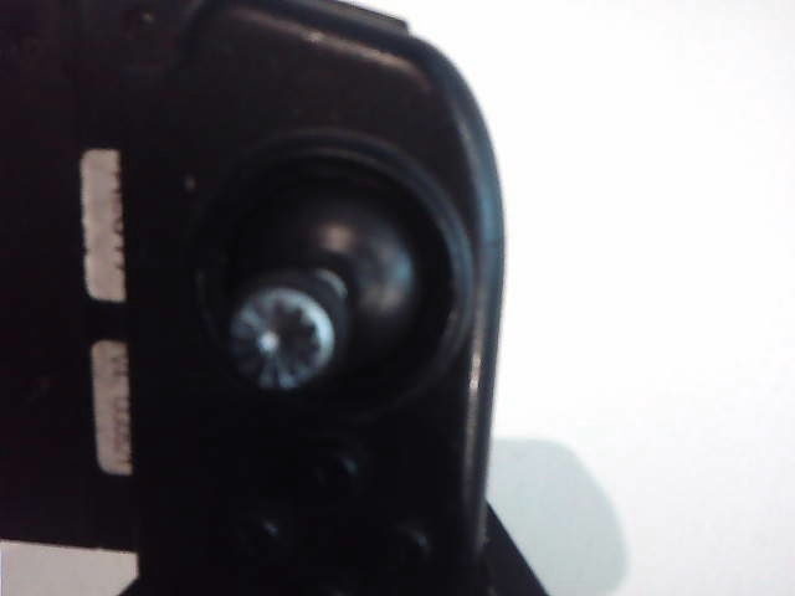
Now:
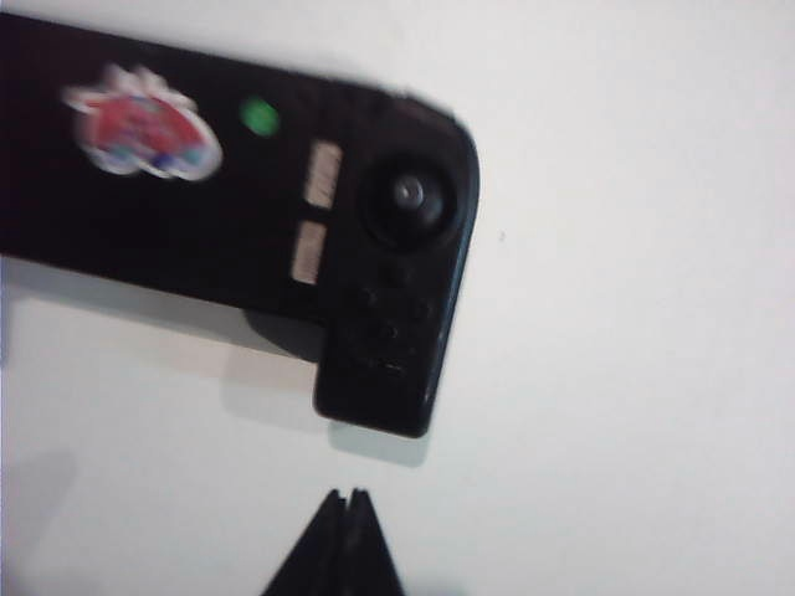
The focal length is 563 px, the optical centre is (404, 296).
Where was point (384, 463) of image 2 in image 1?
out of view
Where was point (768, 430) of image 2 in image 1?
out of view
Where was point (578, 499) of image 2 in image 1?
out of view
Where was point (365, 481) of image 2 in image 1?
out of view
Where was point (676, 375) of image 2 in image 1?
out of view
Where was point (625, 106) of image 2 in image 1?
out of view
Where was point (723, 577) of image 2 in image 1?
out of view
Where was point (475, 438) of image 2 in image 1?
out of view
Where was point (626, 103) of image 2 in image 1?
out of view
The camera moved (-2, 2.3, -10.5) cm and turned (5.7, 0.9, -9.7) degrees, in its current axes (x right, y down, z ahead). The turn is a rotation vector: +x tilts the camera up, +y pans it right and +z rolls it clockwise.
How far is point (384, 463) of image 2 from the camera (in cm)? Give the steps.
In image 1: out of view, so can't triangulate
Depth by eye ≈ 21.9 cm
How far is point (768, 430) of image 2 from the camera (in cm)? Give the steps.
In image 1: out of view, so can't triangulate
Depth by eye ≈ 20.5 cm
